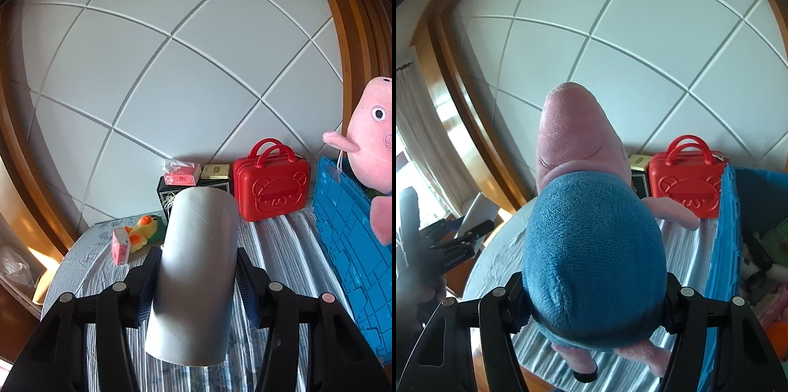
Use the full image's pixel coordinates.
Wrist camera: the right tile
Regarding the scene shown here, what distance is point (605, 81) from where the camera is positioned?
59.0 centimetres

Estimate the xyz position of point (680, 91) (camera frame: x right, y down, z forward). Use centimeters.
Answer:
(32.5, -39.0, 54.8)

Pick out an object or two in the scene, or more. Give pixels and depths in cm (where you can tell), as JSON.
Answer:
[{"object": "blue crate", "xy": [725, 229]}, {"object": "pink pig plush", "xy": [594, 247], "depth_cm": 7.2}]

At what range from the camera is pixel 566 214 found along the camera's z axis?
80 millimetres

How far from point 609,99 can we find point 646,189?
376mm

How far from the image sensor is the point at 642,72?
1.777 feet

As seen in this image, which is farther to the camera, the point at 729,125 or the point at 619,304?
the point at 729,125

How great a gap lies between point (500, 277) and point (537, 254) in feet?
2.617

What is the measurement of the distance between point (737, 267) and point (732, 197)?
0.156m

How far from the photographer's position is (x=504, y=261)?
76.4 centimetres

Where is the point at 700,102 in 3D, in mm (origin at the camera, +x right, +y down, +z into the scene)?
(408, -361, 550)

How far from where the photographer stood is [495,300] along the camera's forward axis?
6.6 centimetres

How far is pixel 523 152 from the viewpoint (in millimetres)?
852

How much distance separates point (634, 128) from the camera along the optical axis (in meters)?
0.685

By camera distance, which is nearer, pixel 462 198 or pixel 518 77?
pixel 518 77

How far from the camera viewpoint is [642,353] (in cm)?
7.1

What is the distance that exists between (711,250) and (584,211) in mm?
614

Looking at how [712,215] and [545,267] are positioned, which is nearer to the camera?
[545,267]
